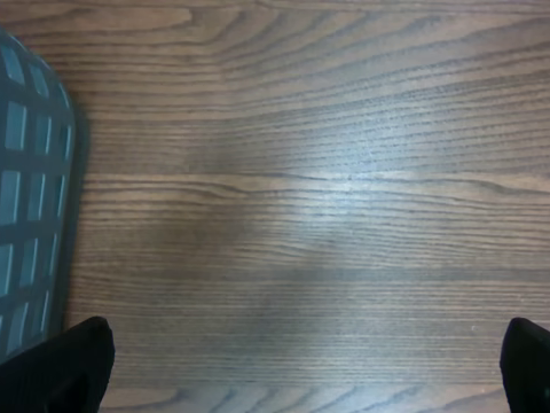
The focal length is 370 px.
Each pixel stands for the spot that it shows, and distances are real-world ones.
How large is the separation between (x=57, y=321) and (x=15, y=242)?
109mm

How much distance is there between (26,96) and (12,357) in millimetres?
139

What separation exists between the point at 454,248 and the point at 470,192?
0.147 feet

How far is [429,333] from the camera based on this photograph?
27.9 centimetres

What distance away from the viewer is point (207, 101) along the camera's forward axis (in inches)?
11.11

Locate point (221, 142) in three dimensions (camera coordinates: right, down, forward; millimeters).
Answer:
(-39, -48, 282)

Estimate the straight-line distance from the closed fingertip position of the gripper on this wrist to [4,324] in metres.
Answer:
0.179

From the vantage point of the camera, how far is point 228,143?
28.2cm

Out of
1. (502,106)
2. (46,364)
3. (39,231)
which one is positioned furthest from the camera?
(502,106)

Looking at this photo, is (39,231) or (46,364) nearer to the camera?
(46,364)

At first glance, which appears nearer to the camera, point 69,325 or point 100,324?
point 100,324

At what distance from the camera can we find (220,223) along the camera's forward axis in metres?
0.284

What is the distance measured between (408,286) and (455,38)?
0.192 m

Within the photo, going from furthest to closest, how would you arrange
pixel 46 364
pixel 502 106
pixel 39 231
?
pixel 502 106, pixel 39 231, pixel 46 364

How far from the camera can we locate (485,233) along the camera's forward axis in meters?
0.275

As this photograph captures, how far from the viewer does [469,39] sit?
0.893 ft

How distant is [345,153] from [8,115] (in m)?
0.202

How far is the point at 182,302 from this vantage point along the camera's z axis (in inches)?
11.28

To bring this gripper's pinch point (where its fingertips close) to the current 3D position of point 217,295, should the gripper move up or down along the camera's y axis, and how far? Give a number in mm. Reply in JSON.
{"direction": "down", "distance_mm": 33}

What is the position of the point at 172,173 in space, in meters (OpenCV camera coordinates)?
(-0.076, -0.024, 0.285)

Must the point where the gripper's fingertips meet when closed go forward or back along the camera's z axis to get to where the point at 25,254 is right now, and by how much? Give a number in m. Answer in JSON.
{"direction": "forward", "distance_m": 0.113}

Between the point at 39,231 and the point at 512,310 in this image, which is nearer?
the point at 39,231

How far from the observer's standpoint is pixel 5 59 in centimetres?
18.2

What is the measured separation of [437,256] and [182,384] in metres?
0.218

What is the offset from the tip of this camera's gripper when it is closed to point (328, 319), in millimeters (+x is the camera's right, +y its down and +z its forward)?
(35, 52, 187)

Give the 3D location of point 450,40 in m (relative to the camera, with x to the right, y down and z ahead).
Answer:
(0.134, -0.126, 0.273)

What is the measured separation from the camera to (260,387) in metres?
0.285
